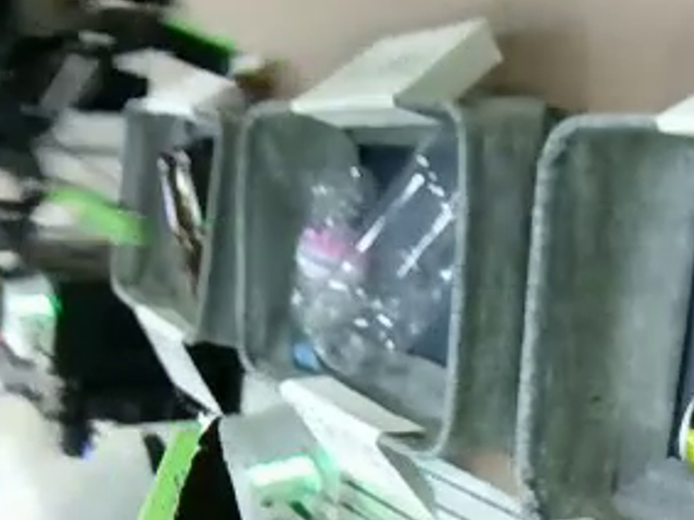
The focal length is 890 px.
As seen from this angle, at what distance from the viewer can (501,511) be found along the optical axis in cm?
79.7

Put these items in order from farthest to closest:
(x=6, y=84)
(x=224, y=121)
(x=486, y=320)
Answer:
(x=224, y=121)
(x=486, y=320)
(x=6, y=84)

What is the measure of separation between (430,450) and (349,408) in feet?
0.340

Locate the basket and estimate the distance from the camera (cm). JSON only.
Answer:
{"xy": [594, 256], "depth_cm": 46.5}

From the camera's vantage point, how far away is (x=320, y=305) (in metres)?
0.695

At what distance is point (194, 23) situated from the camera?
1.052 m

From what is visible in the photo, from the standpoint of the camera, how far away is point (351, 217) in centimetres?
72.1

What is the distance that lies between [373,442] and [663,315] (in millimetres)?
206

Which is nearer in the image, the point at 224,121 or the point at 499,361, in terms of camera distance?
the point at 499,361

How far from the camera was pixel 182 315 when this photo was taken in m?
0.928

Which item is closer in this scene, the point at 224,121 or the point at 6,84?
the point at 6,84

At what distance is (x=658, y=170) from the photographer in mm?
460

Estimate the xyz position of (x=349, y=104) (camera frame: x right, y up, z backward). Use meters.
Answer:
(0.001, 0.103, -0.590)

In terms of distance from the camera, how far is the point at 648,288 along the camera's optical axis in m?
0.473

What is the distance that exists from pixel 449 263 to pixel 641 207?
17.6 cm

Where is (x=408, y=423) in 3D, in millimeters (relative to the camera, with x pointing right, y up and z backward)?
(40, -110, -596)

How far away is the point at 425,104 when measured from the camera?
1.712 feet

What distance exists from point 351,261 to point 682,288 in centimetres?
29.1
